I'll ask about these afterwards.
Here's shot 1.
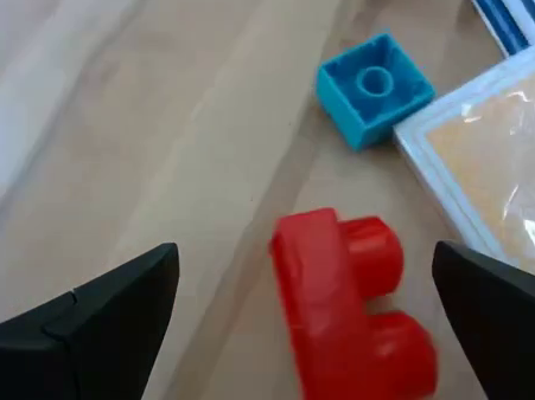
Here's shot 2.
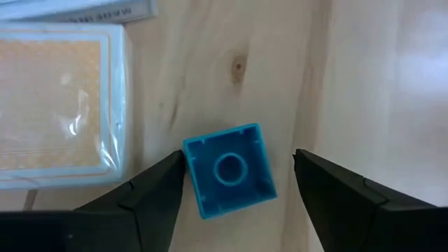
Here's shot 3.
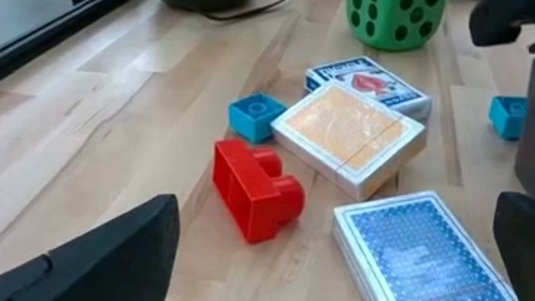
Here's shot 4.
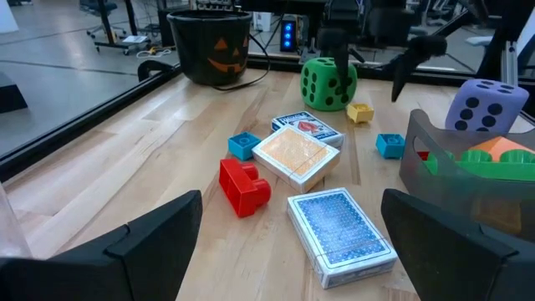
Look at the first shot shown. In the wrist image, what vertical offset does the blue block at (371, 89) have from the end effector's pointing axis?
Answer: up by 42 millimeters
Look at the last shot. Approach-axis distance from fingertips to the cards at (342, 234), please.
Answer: 106 millimeters
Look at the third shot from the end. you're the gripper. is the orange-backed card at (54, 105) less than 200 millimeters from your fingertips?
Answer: yes
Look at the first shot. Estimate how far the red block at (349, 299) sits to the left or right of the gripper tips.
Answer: right by 12 millimeters
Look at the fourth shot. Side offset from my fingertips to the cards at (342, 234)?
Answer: right by 54 millimeters
